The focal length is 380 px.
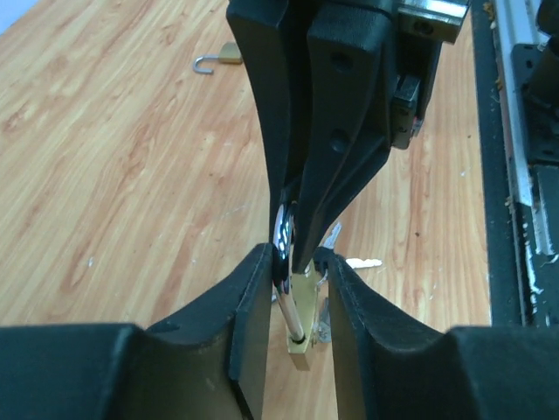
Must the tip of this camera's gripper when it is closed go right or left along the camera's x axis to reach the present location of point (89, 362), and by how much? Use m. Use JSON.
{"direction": "left", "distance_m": 0.025}

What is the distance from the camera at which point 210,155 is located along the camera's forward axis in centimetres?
41.9

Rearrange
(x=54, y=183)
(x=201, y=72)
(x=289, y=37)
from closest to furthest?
(x=289, y=37) < (x=54, y=183) < (x=201, y=72)

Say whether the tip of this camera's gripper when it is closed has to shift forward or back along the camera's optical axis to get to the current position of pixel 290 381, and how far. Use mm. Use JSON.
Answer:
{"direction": "forward", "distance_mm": 130}

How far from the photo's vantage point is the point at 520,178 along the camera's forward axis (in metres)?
0.360

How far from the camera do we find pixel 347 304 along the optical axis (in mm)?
92

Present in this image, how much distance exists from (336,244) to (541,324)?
0.174 meters

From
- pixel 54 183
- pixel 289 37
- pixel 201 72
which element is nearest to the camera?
pixel 289 37

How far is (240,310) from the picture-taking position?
89 mm

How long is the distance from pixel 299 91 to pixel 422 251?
9.29 inches

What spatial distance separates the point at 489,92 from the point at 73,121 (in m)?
0.507

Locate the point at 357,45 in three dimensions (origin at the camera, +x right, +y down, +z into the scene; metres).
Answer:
(0.022, -0.046, 0.105)

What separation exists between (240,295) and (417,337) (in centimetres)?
4.8

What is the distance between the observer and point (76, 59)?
554mm

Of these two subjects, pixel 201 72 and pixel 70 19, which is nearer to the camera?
pixel 201 72

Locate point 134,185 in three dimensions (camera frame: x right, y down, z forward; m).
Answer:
(-0.152, -0.026, 0.406)

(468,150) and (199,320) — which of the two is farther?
(468,150)

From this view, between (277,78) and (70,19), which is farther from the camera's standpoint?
(70,19)

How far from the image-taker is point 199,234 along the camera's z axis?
0.361 metres

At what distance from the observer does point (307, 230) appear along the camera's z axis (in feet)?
0.550

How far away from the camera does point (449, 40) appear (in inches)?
4.37

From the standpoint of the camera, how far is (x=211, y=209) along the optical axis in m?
0.377

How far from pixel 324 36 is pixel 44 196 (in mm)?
400

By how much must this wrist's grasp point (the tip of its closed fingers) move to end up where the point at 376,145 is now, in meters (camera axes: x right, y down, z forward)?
(0.036, -0.049, 0.022)

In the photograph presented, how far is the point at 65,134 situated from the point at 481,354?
520 millimetres

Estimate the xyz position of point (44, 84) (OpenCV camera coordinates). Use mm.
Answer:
(-318, -169, 528)

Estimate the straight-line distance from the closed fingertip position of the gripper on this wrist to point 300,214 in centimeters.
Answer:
2.4
